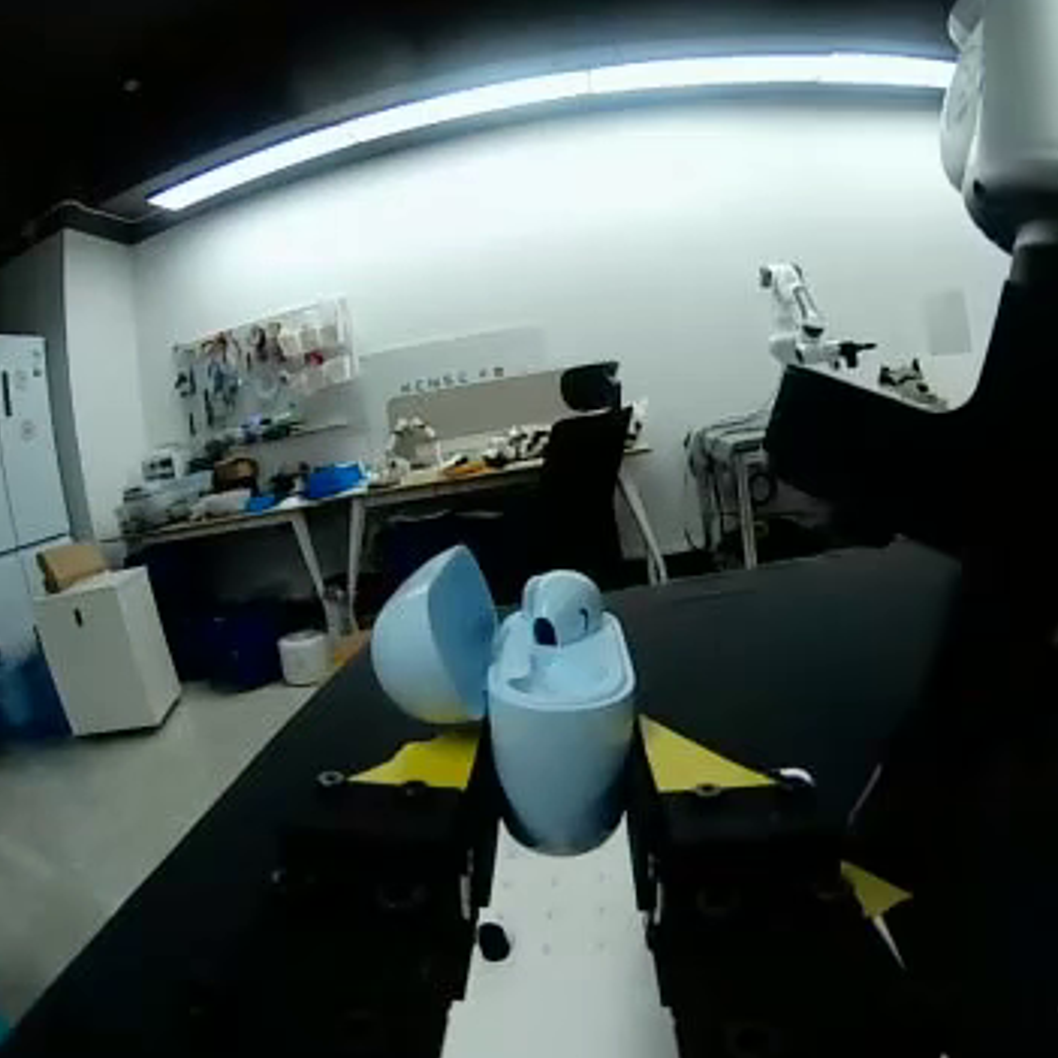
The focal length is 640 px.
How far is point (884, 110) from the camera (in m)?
2.814
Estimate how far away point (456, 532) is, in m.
2.415
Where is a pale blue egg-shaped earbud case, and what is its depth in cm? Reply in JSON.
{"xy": [559, 715], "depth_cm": 9.2}
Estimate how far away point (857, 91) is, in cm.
281.2
